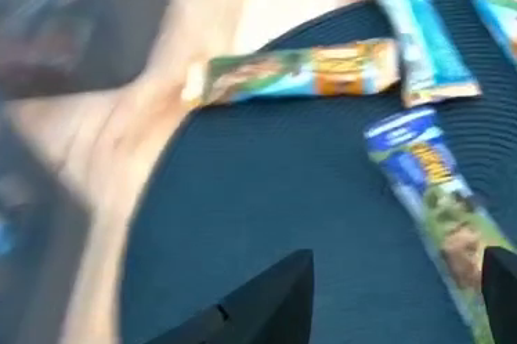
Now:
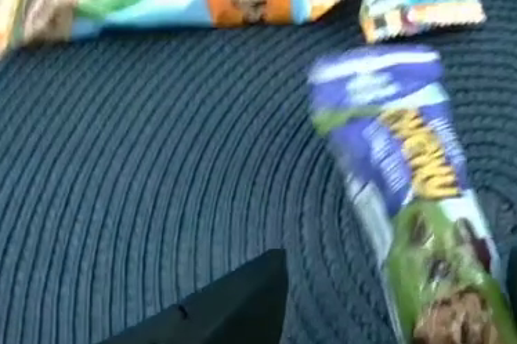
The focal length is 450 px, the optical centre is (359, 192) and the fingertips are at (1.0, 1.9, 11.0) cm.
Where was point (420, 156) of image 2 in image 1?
[430, 164]
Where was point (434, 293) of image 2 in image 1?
[447, 228]
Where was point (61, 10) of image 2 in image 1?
[231, 87]
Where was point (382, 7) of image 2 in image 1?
[416, 87]
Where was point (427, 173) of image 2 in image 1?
[434, 171]
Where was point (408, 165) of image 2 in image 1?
[424, 169]
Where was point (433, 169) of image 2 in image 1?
[437, 169]
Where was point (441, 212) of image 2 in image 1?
[445, 188]
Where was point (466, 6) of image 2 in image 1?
[468, 86]
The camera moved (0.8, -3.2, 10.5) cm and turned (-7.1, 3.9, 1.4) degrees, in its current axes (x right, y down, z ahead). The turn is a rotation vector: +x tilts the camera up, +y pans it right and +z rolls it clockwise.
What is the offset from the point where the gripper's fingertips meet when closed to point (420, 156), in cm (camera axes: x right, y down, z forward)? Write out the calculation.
Same point in image 1: (430, 164)
Lens distortion: small
Without the rotation = (430, 164) rotated by (7.1, -3.9, -1.4) degrees = (398, 106)
Parallax in y = 106 - 156 = -50 px
Pixels from centre = 106 - 192 = -86 px
Depth = (focal length * move down - pixels from centre * move ahead) / parallax = (450 * (-3.2) - (-86) * 10.5) / (-50) = (-1440 - (-903)) / (-50) = -537 / (-50) = 10.7 cm
Right of the camera = (x - centre x) * depth / focal length = (420 - 359) * 10.7 / 450 = 1.5 cm
Down from the camera = (y - centre y) * depth / focal length = (156 - 192) * 10.7 / 450 = -0.9 cm
Offset = (right, down, depth) - fingertips = (1.5, -0.9, 10.7) - (1.0, 1.9, 11.0) = (0.5, -2.8, -0.3) cm
If I closed now, would that point be between the fingertips? no
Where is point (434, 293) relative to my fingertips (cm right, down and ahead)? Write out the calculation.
Same point in image 1: (447, 228)
Lens distortion: small
Without the rotation = (447, 228) rotated by (7.1, -3.9, -1.4) degrees = (416, 170)
Parallax in y = 170 - 293 = -123 px
Pixels from centre = 170 - 192 = -22 px
Depth = (focal length * move down - pixels from centre * move ahead) / parallax = (450 * (-3.2) - (-22) * 10.5) / (-123) = (-1440 - (-231)) / (-123) = -1209 / (-123) = 9.8 cm
Right of the camera = (x - centre x) * depth / focal length = (434 - 359) * 9.8 / 450 = 1.6 cm
Down from the camera = (y - centre y) * depth / focal length = (293 - 192) * 9.8 / 450 = 2.2 cm
Offset = (right, down, depth) - fingertips = (1.6, 2.2, 9.8) - (1.0, 1.9, 11.0) = (0.6, 0.3, -1.2) cm
If I closed now, would that point be between the fingertips? yes
